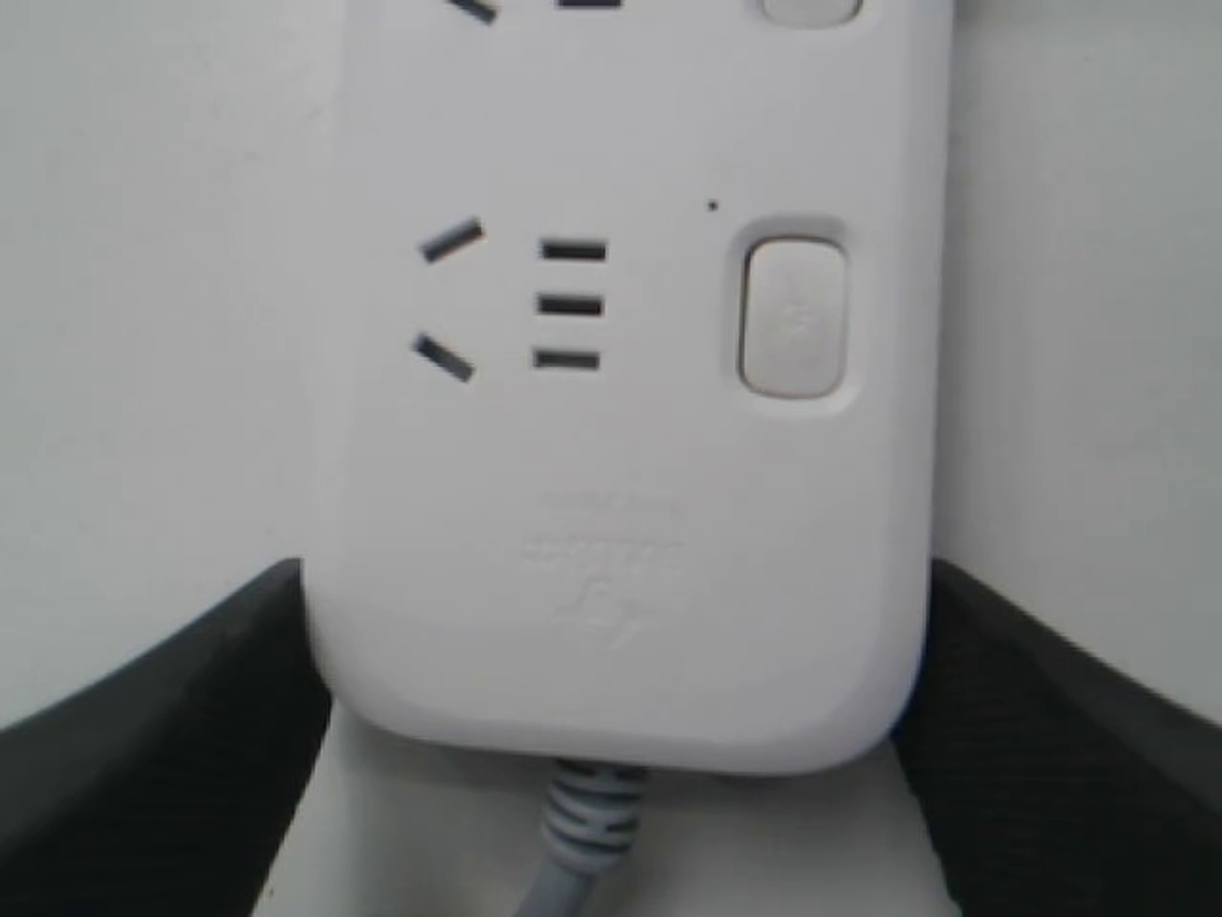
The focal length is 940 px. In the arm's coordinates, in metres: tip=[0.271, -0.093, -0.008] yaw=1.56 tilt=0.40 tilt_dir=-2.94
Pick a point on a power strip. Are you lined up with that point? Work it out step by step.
Power strip: pixel (621, 530)
Going straight down, the gripper lands at: (620, 666)
Error right in the picture ≈ 0.001 m
Error up in the picture ≈ 0.019 m
Picture right, in the arm's axes = (cos(yaw), sin(yaw)) = (cos(1.56), sin(1.56)) = (0.011, 1.000)
Picture up, in the arm's axes = (-sin(yaw), cos(yaw)) = (-1.000, 0.011)
Move = error right × picture right + error up × picture up = 0.001 × (0.011, 1.000) + 0.019 × (-1.000, 0.011) = (-0.019, 0.001) m
Goal = tip + move = (0.271, -0.093) + (-0.019, 0.001) = (0.252, -0.092) m
Length of the move = √((-0.019)² + 0.001²) = 0.019 m
Lined up (within 0.02 m)? 0.019 < 0.02, so yes
